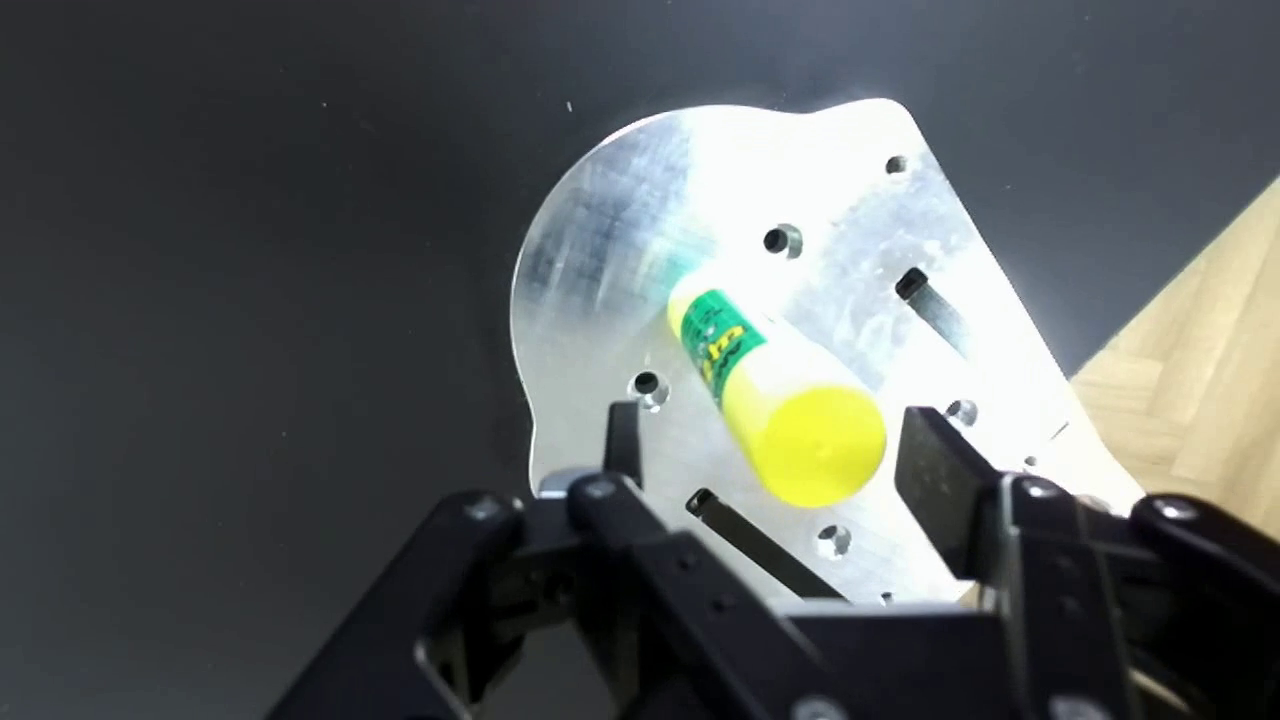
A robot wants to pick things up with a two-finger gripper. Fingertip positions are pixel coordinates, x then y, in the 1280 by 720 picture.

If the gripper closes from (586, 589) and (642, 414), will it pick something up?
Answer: No

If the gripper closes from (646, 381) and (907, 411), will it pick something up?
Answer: Yes

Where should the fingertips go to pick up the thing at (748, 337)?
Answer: [[696, 458], [865, 328]]

